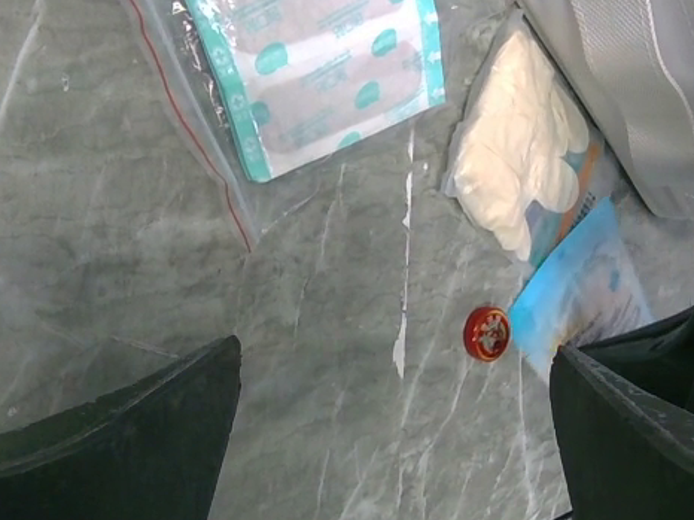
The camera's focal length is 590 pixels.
How far are the pincers' tips from the blue printed packet at (317, 27) in meters? Roughly is fine. Use a full sentence. Measured from the fingertips, the blue printed packet at (317, 27) is 0.11 m away.
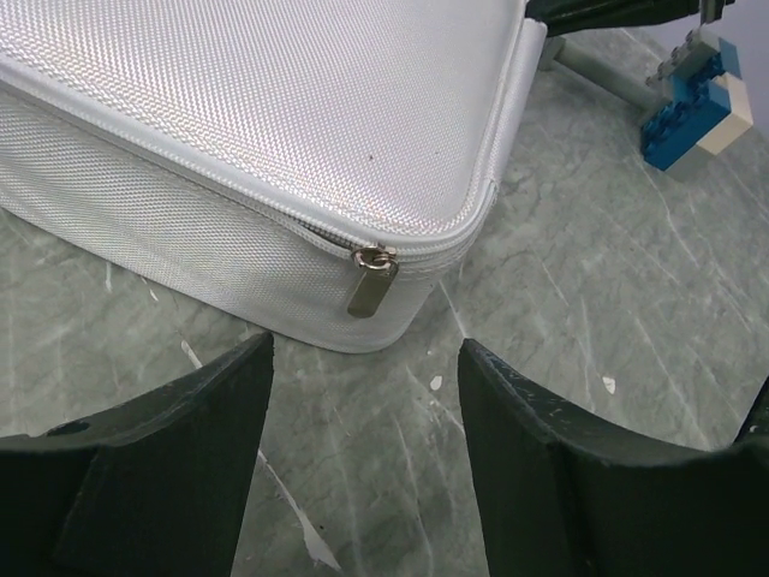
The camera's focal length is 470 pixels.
How far are the pincers' tips from the white case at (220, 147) in meters? Roughly is fine. Use a full sentence. Measured from the fingertips, the white case is 0.07 m away.
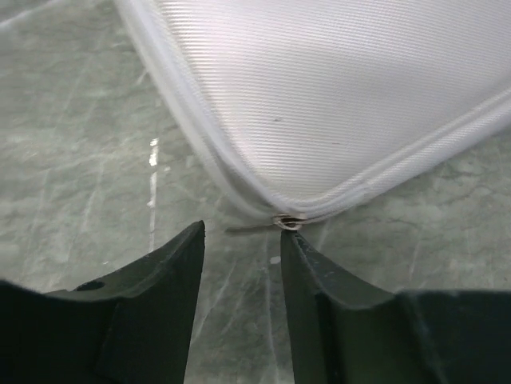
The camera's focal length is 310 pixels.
How far are the pincers' tips from the white case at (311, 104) in meters? Roughly is fine. Use a full sentence. Measured from the fingertips, the white case is 0.07 m away.
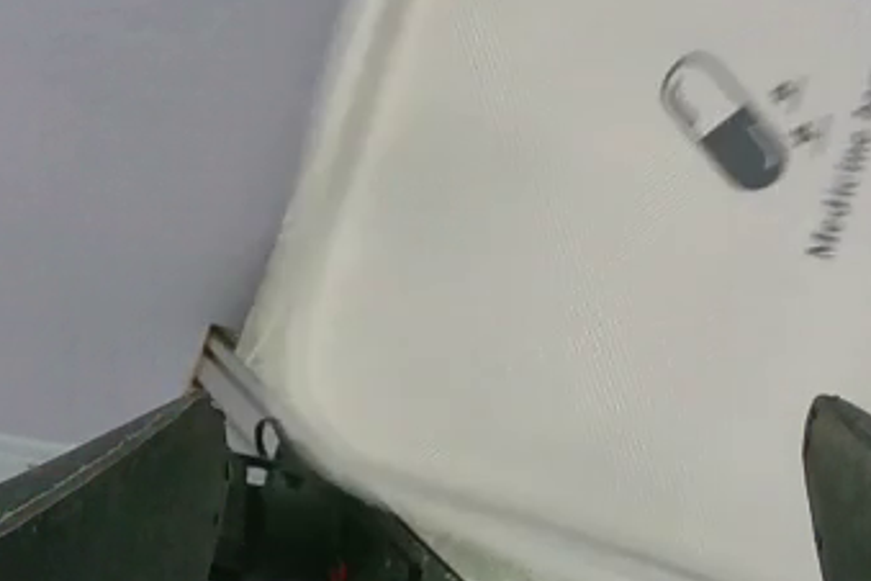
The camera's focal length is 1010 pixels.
How far are the pincers' tips from the pill logo in meters? Roughly is fine. Use a full sentence. Measured from the fingertips, the pill logo is 0.14 m away.
